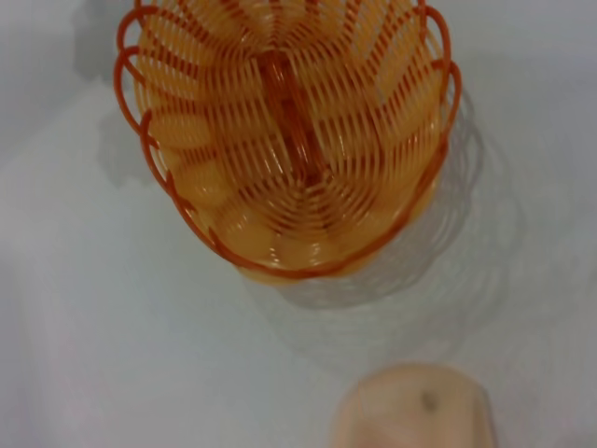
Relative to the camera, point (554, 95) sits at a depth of 28.7 centimetres.
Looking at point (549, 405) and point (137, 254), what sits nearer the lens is point (549, 405).
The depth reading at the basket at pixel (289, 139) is 26.7 centimetres.
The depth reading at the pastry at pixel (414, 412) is 23.2 centimetres.
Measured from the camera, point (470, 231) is 26.4 centimetres away.
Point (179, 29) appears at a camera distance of 28.9 centimetres.
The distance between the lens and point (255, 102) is 27.8 centimetres.
